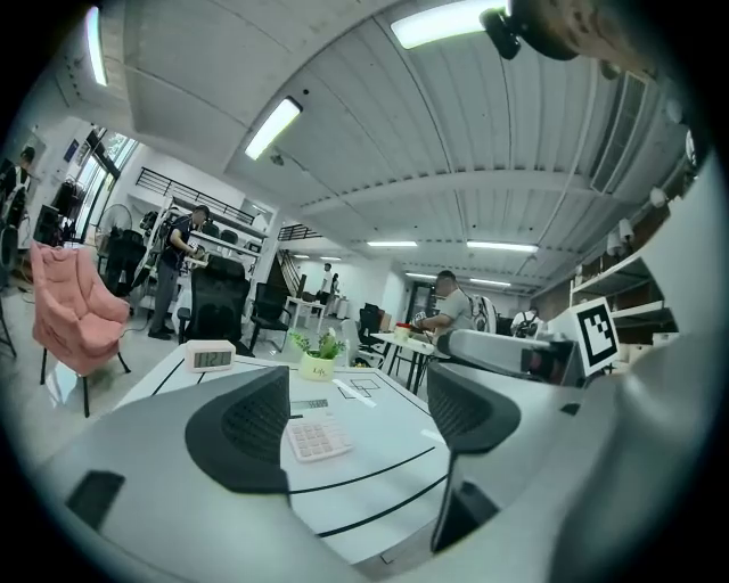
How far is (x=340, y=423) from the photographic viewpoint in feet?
1.153

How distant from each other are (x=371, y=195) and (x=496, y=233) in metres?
2.521

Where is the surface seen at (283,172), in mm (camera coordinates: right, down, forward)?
(-1375, -1986, 2500)

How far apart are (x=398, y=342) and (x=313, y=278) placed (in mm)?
3829

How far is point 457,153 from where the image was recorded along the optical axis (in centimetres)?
153.7

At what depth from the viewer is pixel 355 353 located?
4.910 feet

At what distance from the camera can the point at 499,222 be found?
96.60 inches

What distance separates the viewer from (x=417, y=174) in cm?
207.8

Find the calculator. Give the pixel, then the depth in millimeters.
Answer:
(318,437), 284 millimeters

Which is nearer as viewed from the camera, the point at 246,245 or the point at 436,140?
the point at 436,140

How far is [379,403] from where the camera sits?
0.477m

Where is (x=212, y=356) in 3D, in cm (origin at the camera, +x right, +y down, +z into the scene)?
(-41.1, 19.2, 36.4)

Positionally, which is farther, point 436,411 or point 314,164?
point 314,164

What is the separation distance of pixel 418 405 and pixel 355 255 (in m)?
4.691

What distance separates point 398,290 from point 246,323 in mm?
3821

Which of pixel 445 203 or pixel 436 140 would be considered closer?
pixel 436 140

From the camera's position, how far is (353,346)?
1462 mm

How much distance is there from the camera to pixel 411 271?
16.407ft
